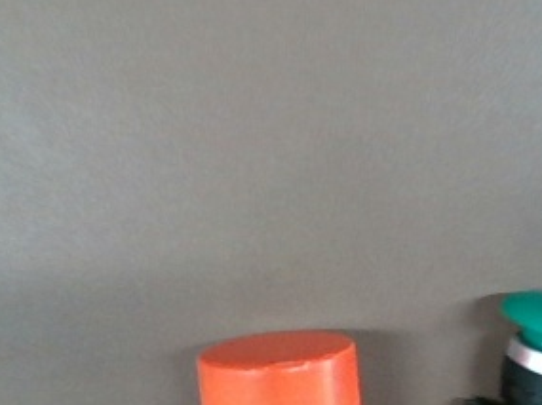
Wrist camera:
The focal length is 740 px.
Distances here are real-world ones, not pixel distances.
[request] dist the spot at [525, 301] to the spot at [348, 147]?
[reply] Roughly 2.7 in in a straight line.
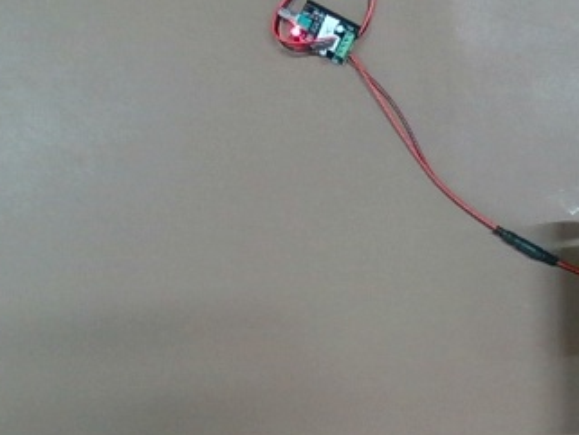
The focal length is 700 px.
[request] dist the spot at [538, 8] to the spot at [289, 69]?
[reply] Roughly 8.3 in in a straight line.
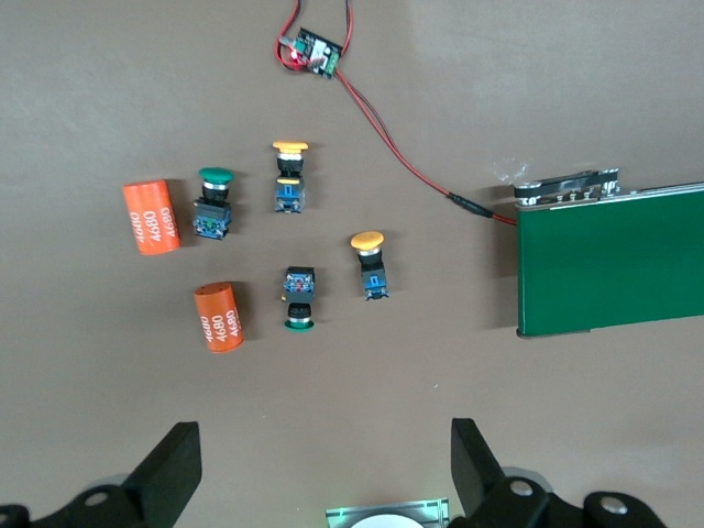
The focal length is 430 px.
[request] dist the spot at [495, 53] to the spot at [524, 153]?
[reply] Roughly 4.5 in in a straight line.
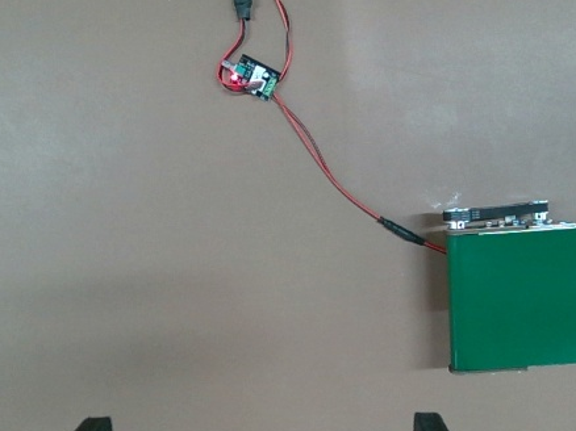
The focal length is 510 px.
[request] dist the spot at [437, 159] to the spot at [566, 22]?
[reply] Roughly 8.2 in in a straight line.
